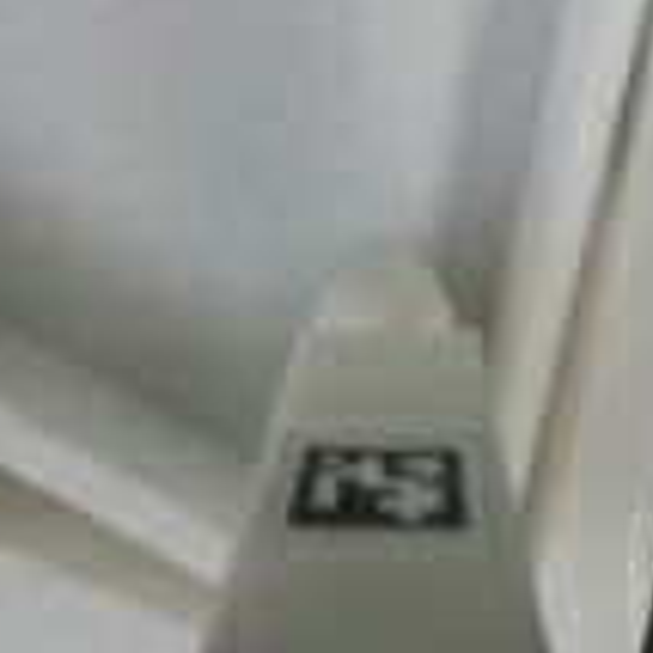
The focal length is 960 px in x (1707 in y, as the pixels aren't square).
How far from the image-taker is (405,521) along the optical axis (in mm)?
93

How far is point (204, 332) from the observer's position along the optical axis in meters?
0.196

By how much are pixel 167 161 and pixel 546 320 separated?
7.5 cm

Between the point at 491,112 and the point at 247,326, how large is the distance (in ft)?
0.178

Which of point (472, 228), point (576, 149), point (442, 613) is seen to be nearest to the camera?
point (442, 613)

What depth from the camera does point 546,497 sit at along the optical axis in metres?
0.181

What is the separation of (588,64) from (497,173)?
2.5cm

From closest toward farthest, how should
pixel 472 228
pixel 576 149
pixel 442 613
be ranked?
pixel 442 613 → pixel 576 149 → pixel 472 228

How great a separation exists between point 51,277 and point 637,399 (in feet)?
0.374

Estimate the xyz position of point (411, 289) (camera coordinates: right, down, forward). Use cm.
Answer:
(1.6, -0.4, 18.3)

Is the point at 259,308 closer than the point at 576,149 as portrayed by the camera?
No

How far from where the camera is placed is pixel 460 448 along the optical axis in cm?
10.6

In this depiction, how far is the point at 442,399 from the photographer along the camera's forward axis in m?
0.117

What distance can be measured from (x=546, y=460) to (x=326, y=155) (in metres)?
0.054

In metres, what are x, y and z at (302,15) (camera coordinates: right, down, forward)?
(-0.005, -0.034, 0.188)

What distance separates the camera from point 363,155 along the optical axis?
192 millimetres

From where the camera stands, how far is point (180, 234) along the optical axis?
19.3 centimetres

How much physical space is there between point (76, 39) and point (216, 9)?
28 mm

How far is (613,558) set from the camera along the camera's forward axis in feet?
0.594

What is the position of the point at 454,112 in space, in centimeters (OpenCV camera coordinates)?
(2.5, -2.4, 19.1)

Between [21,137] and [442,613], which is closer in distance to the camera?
[442,613]

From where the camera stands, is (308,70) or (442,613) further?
(308,70)

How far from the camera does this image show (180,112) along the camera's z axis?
0.190 metres
